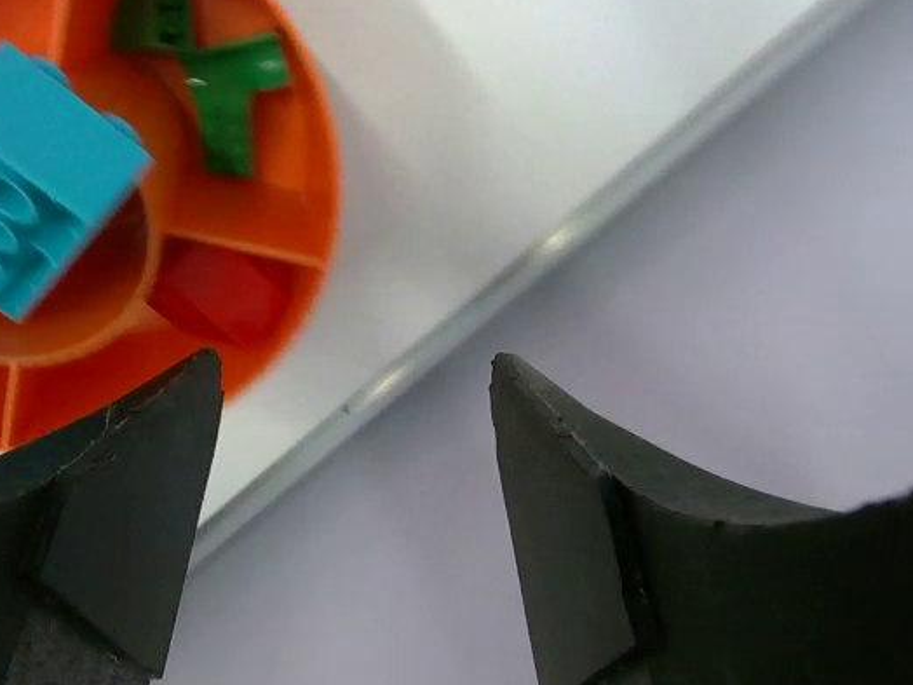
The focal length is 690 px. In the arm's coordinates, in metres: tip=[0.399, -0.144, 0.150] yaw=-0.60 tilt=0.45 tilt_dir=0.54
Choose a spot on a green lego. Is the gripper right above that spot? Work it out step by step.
Green lego: pixel (152, 21)
Going straight down, the gripper lands at: (331, 282)
Offset right in the picture ≈ -0.043 m
Offset up in the picture ≈ 0.061 m
Picture right, in the arm's axes = (cos(yaw), sin(yaw)) = (cos(-0.60), sin(-0.60)) = (0.825, -0.565)
Picture up, in the arm's axes = (-sin(yaw), cos(yaw)) = (0.565, 0.825)
Move = offset right × picture right + offset up × picture up = -0.043 × (0.825, -0.565) + 0.061 × (0.565, 0.825) = (-0.001, 0.075) m
Goal = tip + move = (0.399, -0.144) + (-0.001, 0.075) = (0.398, -0.069) m
Length of the move = √((-0.001)² + 0.075²) = 0.075 m
Lined up (within 0.02 m)? 0.075 ≥ 0.02, so no
